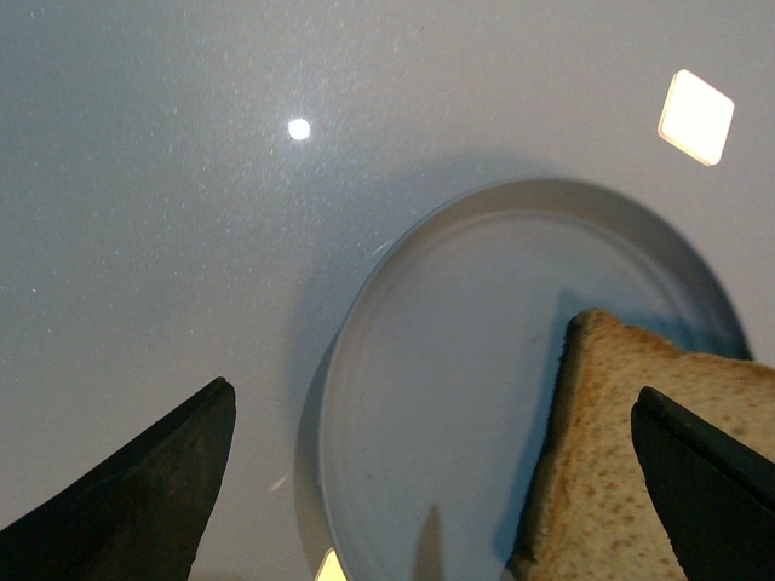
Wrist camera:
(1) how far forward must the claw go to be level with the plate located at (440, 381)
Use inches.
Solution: 2.8 inches
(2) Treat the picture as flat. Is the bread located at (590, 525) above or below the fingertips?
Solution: below
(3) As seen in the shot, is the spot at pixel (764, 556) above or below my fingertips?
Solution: below
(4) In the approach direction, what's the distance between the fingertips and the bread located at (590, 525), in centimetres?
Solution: 3.4 centimetres
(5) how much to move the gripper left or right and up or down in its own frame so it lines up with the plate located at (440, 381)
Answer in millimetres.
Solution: right 12 millimetres, down 55 millimetres
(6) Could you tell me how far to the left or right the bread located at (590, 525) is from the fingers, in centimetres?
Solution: right 6.7 centimetres
